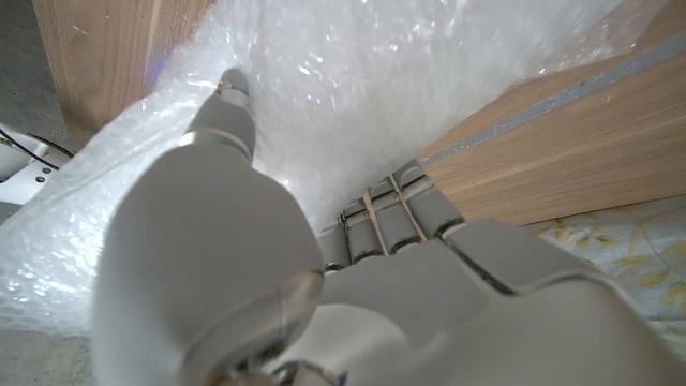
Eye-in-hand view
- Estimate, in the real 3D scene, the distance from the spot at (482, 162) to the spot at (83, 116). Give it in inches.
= 25.9
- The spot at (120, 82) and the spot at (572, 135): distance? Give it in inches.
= 23.7
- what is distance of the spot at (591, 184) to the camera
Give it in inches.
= 14.0
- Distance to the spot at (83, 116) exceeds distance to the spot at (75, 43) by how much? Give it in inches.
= 4.3
